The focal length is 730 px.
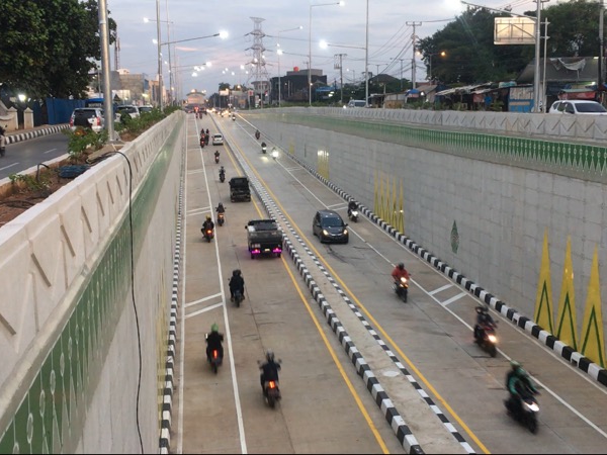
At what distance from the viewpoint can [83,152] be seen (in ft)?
51.8

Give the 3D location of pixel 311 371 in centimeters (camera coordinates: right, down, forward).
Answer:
(21, 391, 1985)

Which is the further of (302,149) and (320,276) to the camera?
(302,149)

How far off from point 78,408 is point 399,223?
114 ft

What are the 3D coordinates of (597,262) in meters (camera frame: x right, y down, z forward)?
(7.92, 0.94, 19.78)

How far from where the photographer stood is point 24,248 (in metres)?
4.13

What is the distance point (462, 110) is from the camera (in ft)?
108

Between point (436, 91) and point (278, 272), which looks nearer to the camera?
point (278, 272)

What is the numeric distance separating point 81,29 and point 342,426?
4222 cm

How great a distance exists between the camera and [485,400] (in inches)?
686

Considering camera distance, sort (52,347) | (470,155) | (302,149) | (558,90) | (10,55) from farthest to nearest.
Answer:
1. (302,149)
2. (558,90)
3. (10,55)
4. (470,155)
5. (52,347)

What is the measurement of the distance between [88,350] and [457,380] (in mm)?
15010

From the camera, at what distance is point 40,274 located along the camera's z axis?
4.43 meters

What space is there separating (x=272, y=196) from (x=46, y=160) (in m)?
28.2

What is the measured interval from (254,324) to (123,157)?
15.1 meters

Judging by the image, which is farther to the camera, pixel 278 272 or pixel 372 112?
pixel 372 112

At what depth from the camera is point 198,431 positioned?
53.2ft

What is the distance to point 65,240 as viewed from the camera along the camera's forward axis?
5248 mm

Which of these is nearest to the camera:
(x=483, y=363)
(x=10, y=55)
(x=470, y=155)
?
(x=483, y=363)

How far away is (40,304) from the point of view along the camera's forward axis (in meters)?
4.32

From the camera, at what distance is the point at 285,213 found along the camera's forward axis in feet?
149

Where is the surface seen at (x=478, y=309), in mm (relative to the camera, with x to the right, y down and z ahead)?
(4987, 2357, 20950)

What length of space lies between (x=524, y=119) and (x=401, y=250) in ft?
41.6
